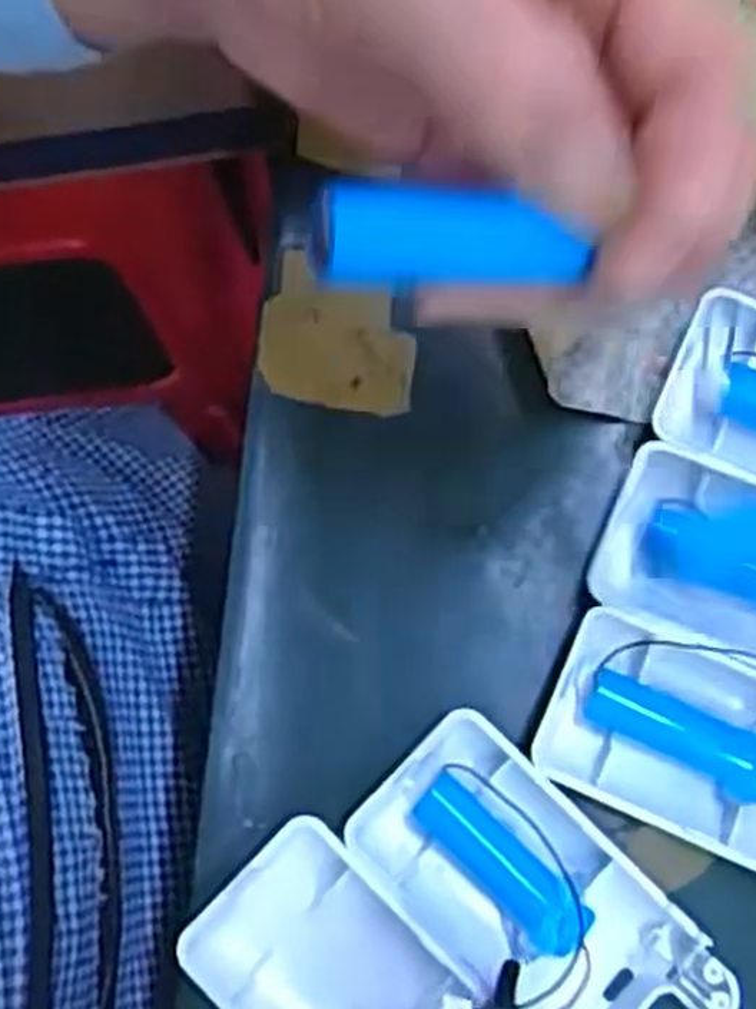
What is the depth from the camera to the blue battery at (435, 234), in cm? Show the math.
Edges: (312, 230), (593, 250)
True size across the line of sight ≈ 4.7 cm
Size in the image = √((593 - 312)² + (250 - 230)²) = 282 px
Focal length ≈ 1110 px
Depth = focal length · true size / size in the image = 1110 · 4.7 / 282 = 18.5 cm
